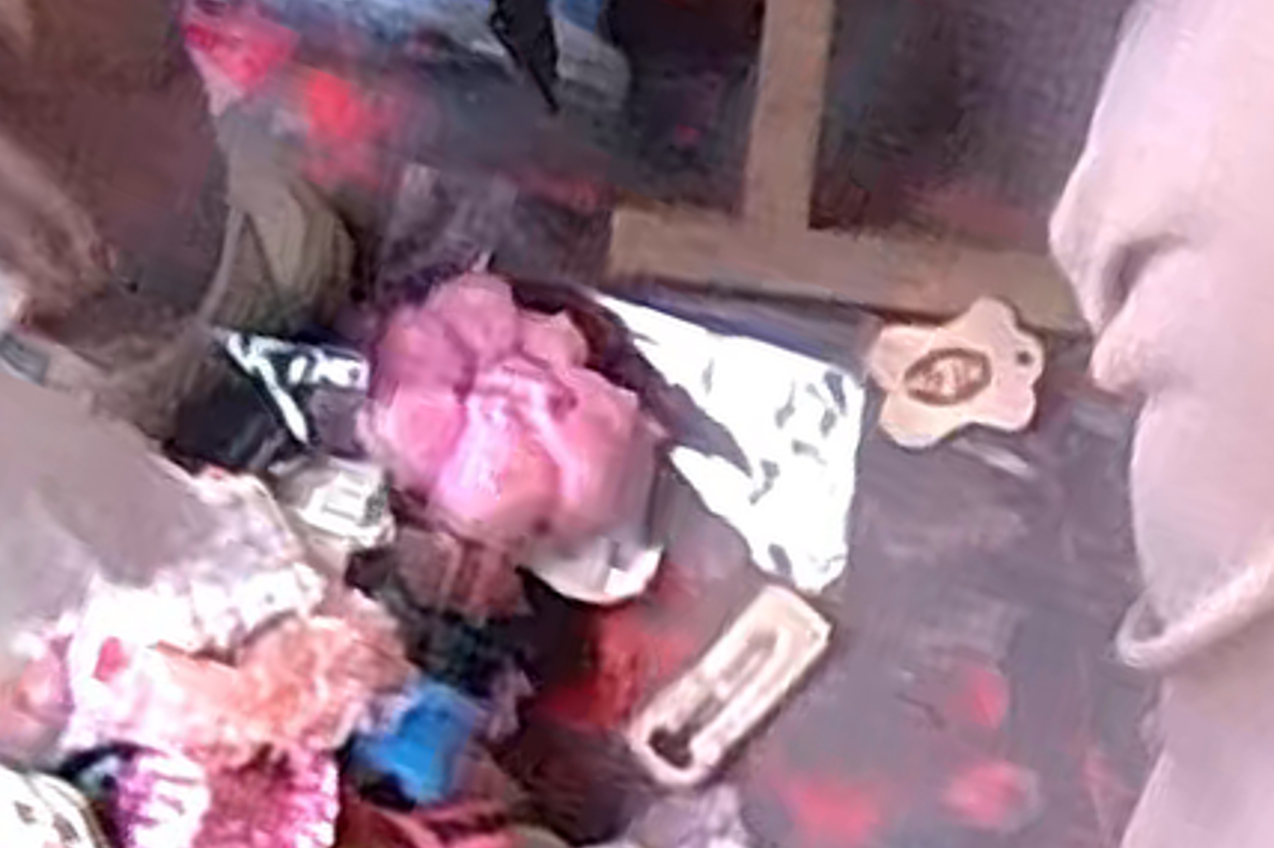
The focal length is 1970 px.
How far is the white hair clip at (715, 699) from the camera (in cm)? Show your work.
Edges: (814, 604), (647, 777)
Real size ≈ 7.9 cm
Size in pixels = √((814 − 647)² + (777 − 604)²) = 240 px
Distance = focal length × real size / size in pixels = 1970 × 7.9 / 240 = 64.8 cm
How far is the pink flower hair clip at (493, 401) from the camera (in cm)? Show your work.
Edges: (364, 435), (659, 435)
Real size ≈ 9.8 cm
Size in pixels = 659 − 364 = 295 px
Distance = focal length × real size / size in pixels = 1970 × 9.8 / 295 = 65.4 cm
